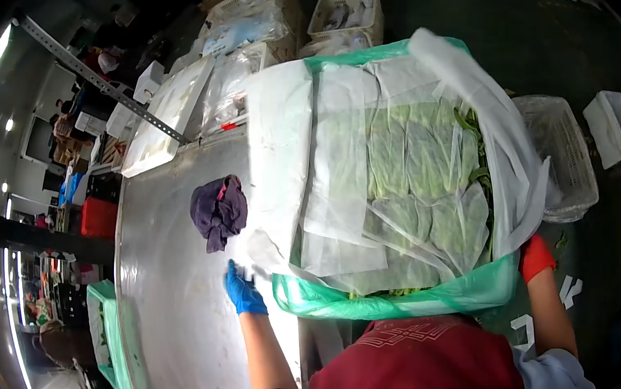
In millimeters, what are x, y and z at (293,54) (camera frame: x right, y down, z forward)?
(-115, -775, 1237)

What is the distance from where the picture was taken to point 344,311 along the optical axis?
425 mm

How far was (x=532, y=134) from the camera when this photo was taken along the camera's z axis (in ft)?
3.317

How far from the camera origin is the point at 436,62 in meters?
0.419

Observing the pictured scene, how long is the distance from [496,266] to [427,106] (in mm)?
332

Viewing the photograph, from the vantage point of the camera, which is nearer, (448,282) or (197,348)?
(448,282)

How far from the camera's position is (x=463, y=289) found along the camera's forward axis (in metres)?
0.348

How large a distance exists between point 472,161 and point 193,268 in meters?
0.818

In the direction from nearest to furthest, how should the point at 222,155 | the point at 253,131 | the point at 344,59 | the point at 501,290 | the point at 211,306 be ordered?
the point at 501,290 < the point at 344,59 < the point at 253,131 < the point at 211,306 < the point at 222,155

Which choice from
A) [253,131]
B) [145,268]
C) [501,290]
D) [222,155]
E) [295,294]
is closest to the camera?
[501,290]

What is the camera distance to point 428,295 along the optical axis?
0.392 metres

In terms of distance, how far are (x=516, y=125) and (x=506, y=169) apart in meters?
0.106

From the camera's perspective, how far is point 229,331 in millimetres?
618

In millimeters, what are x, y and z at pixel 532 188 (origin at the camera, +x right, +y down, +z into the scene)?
(447, -18, 361)

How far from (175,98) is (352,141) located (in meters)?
0.884

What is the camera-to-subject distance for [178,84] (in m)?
0.989

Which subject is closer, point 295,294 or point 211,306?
point 295,294

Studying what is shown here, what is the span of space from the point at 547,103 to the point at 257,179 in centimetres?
147.0

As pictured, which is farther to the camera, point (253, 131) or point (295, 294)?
point (253, 131)

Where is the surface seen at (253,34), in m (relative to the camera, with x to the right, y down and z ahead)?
(-0.303, -0.781, 1.031)

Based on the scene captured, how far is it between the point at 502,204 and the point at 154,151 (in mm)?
1085

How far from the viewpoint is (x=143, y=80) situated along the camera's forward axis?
2.079 meters

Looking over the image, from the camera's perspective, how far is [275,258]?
477mm
